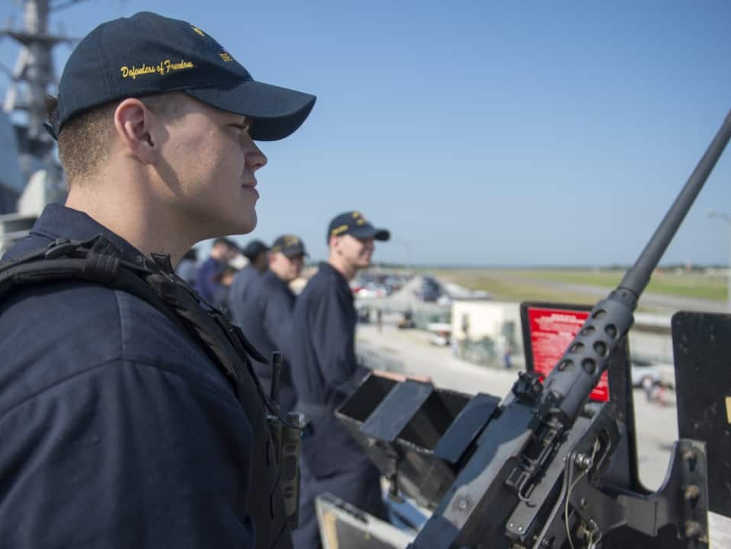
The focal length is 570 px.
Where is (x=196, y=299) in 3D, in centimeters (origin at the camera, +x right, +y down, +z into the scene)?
(-40, 6, 136)

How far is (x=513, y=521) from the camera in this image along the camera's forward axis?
70.8 inches

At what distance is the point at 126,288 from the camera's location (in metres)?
1.06

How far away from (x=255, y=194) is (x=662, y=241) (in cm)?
169

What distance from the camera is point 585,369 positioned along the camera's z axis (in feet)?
6.57

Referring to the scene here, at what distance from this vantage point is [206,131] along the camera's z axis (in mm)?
1278

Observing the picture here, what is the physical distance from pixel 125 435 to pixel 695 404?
6.60ft

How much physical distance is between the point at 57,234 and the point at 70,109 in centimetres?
28

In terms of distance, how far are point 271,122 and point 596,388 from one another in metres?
1.75

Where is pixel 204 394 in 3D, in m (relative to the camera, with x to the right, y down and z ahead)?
(-0.27, 0.20, 0.97)

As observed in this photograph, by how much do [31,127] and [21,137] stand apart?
139 cm

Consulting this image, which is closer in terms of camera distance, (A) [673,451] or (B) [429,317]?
(A) [673,451]

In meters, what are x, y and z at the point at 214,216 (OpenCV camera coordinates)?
(-0.36, -0.14, 1.36)

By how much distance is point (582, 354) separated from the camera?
2033mm

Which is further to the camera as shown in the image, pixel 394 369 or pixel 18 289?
pixel 394 369

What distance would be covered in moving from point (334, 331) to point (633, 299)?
229 cm

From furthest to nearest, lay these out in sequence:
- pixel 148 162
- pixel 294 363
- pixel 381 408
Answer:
pixel 294 363
pixel 381 408
pixel 148 162

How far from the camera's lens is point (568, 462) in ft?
5.99

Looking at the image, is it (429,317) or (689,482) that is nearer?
(689,482)

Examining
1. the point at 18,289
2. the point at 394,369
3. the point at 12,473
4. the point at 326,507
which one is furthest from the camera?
the point at 394,369

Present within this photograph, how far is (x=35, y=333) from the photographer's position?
938 mm

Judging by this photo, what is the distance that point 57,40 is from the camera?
27.3m

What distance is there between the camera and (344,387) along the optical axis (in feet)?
13.3
